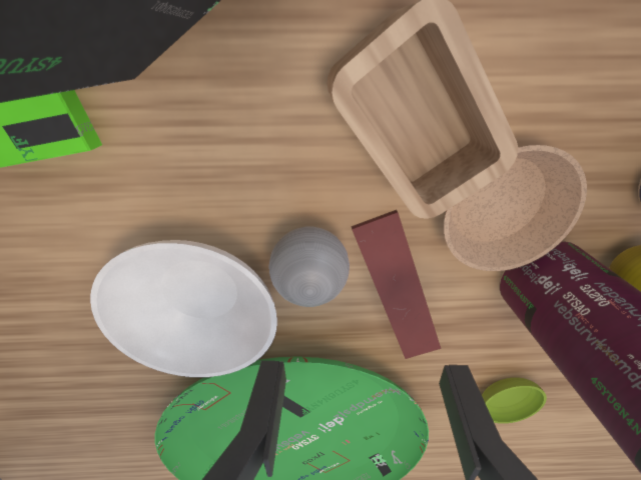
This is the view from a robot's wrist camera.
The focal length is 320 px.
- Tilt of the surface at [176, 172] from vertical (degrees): 90°
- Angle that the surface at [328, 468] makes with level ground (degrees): 0°
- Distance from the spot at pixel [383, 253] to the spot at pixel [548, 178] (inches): 4 in
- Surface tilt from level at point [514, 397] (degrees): 0°
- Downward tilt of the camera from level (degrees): 59°
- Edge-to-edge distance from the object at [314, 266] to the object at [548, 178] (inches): 2 in
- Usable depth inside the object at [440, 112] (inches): 1 in
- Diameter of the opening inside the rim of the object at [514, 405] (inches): 2 in
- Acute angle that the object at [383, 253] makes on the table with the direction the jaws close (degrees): 69°
